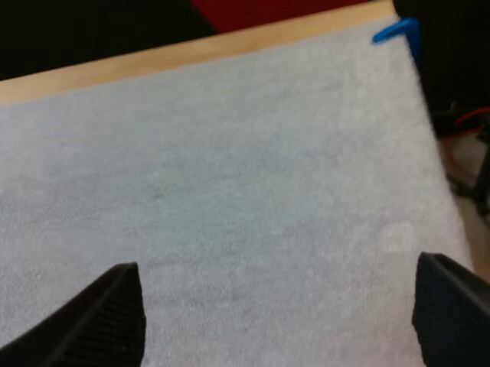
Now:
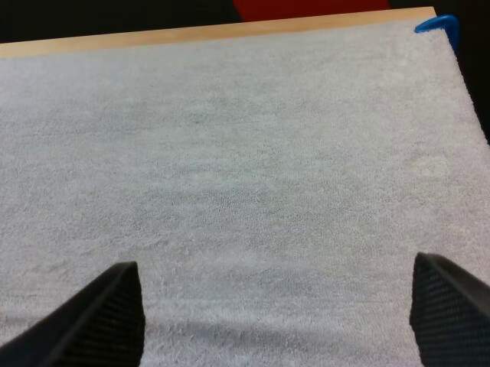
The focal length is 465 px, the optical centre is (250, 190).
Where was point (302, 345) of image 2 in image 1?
out of view
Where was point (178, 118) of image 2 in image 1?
[136, 191]
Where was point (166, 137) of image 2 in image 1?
[128, 219]
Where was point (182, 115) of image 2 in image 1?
[140, 186]
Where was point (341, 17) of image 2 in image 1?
[290, 27]
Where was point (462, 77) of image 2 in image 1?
[424, 108]
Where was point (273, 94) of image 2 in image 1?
[231, 150]
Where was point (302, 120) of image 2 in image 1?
[264, 184]
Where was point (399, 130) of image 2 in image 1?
[363, 191]
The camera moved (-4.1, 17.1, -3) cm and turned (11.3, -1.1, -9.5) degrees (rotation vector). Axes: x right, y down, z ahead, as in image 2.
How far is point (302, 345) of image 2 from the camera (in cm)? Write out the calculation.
Match in image 1: out of view, so can't triangulate
Depth ≈ 32.0 cm
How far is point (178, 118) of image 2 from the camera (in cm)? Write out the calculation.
Match in image 1: (136, 191)
Lens distortion: small
Without the rotation = (136, 191) rotated by (-11.3, 1.1, 9.5) degrees = (137, 265)
Parallax in y = 265 − 118 = 147 px
Pixels from centre = 265 − 190 = 75 px
Depth = (focal length × move down − pixels from centre × move ahead) / parallax = (465 × 17.1 − 75 × (-3)) / 147 = (7951.5 − (-225)) / 147 = 8176.5 / 147 = 55.6 cm
